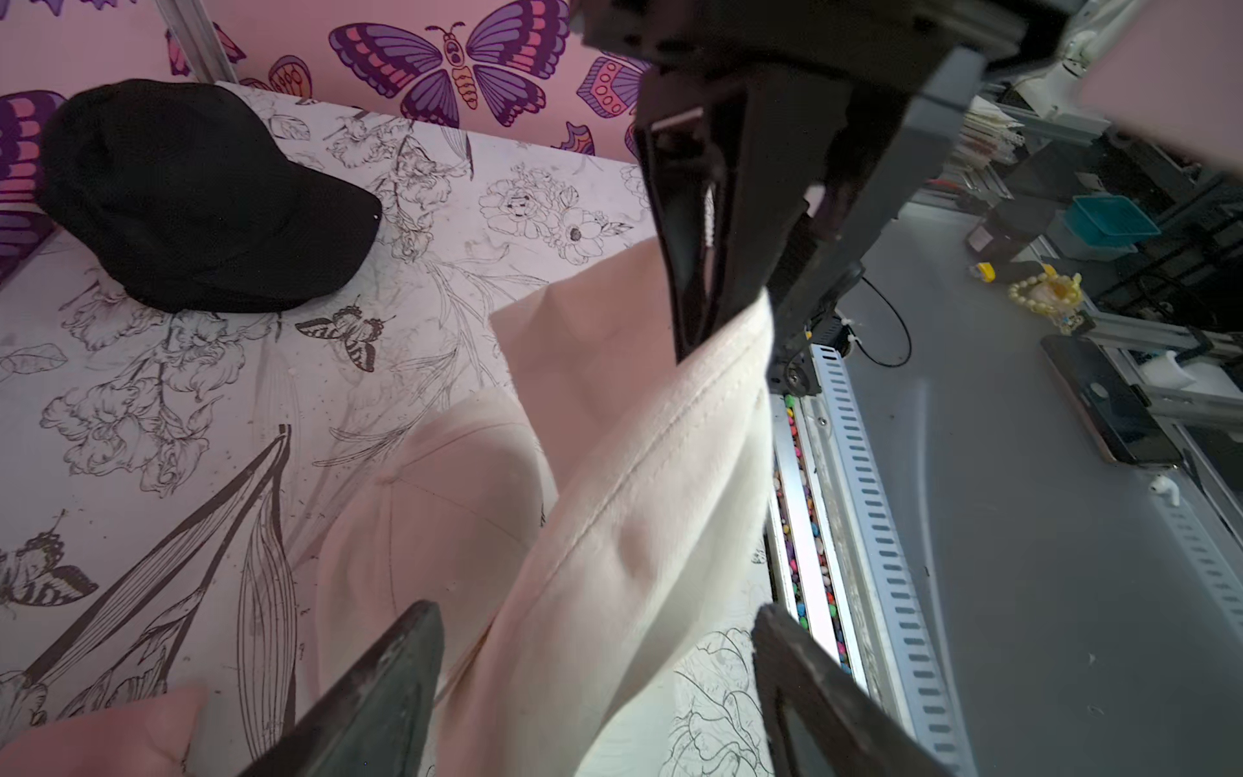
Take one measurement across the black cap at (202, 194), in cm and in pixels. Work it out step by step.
True size ≈ 18.6 cm
Opposite edges: (130, 295), (259, 117)
Size in the image = sqrt((259 - 130)^2 + (295 - 117)^2) = 220 px
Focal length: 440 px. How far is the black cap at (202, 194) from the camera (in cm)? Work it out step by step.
Distance = focal length * true size / size in the image = 440 * 18.6 / 220 = 37.2 cm
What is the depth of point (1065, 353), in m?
0.560
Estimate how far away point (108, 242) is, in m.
0.336
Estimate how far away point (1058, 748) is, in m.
0.345
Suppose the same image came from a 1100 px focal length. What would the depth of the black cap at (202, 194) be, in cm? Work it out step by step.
Distance = focal length * true size / size in the image = 1100 * 18.6 / 220 = 93.0 cm
